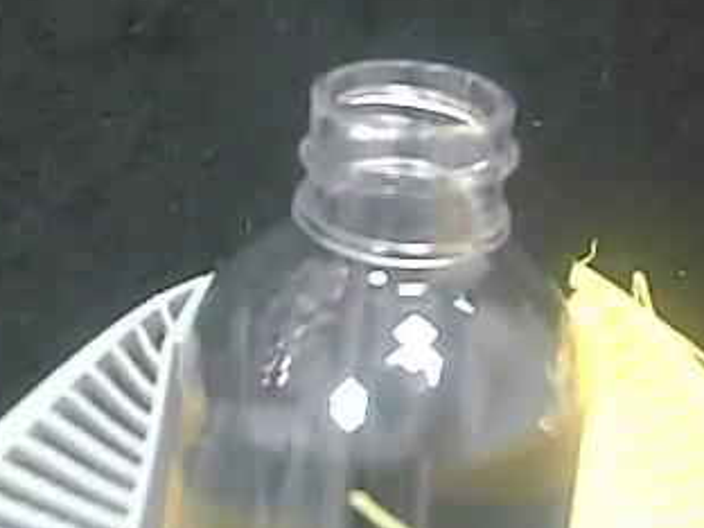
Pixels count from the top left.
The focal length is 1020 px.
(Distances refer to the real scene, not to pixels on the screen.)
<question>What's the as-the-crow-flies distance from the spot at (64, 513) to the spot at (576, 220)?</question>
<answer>133mm.</answer>
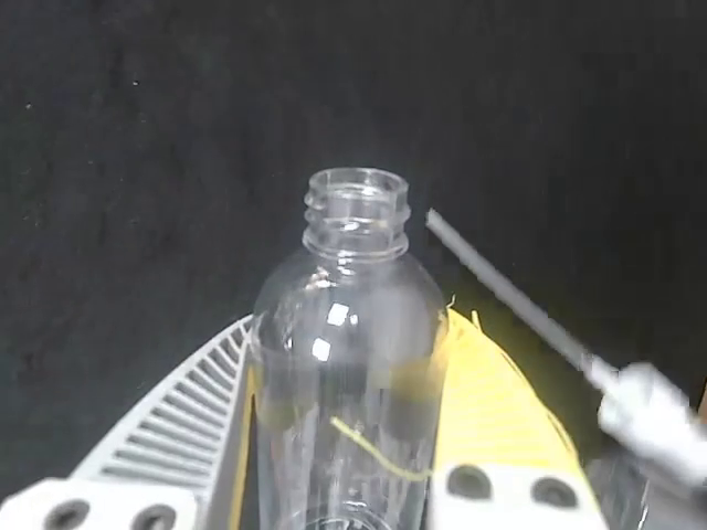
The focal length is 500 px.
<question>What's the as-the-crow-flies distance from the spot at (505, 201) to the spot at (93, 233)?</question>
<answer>165mm.</answer>
